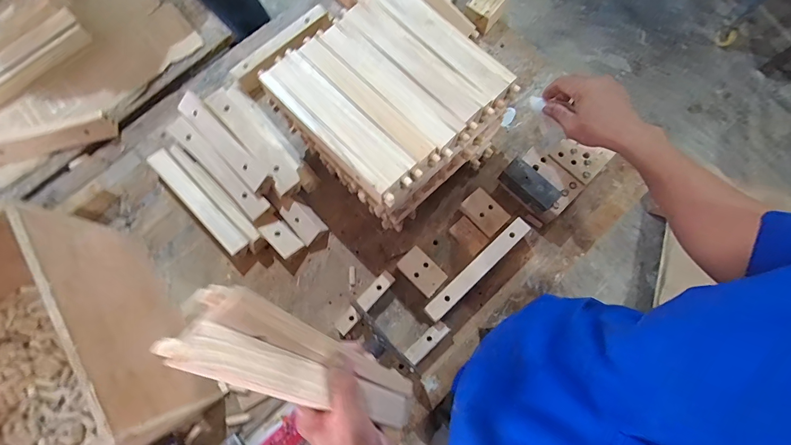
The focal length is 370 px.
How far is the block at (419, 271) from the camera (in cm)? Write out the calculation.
Edge pixels: (405, 254), (439, 288)
Real span ~ 8.2 cm
Apparent span = sqrt((439 - 405)**2 + (288 - 254)**2) = 48 px
Distance = focal length * real span / apparent span = 370 * 8.2 / 48 = 63.2 cm
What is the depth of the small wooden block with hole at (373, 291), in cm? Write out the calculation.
Edge pixels: (391, 274), (360, 306)
Real span ~ 7.4 cm
Apparent span = sqrt((391 - 360)**2 + (306 - 274)**2) = 45 px
Distance = focal length * real span / apparent span = 370 * 7.4 / 45 = 60.8 cm
